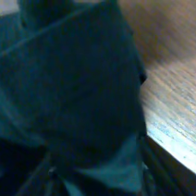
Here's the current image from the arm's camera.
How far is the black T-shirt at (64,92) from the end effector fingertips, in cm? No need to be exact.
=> Distance from the claw tips to the black T-shirt at (64,92) is estimated at 4 cm.
